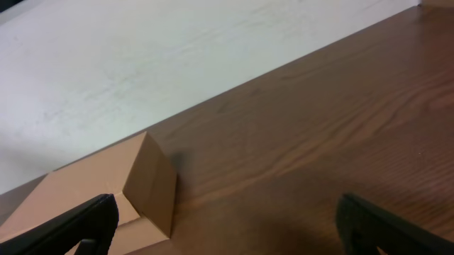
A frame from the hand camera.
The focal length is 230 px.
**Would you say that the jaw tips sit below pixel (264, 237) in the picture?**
No

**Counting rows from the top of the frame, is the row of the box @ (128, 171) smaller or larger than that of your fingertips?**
Smaller

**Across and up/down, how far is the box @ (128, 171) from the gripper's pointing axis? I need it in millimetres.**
Left 121 mm, then down 98 mm

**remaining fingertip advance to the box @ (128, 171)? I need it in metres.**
0.164 m

